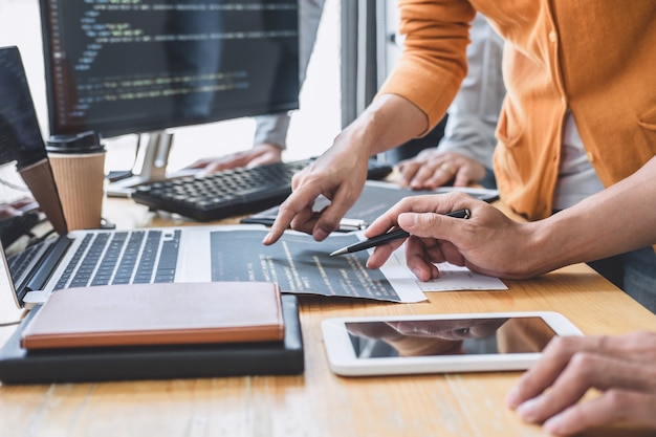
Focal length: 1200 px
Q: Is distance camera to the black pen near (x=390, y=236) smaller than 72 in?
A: yes
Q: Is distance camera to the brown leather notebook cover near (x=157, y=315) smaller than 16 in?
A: no
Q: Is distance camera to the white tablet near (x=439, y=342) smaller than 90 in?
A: yes
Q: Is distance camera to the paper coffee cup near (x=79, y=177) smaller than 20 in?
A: no
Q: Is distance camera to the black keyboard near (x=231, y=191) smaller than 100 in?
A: yes
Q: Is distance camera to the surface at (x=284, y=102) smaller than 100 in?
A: yes
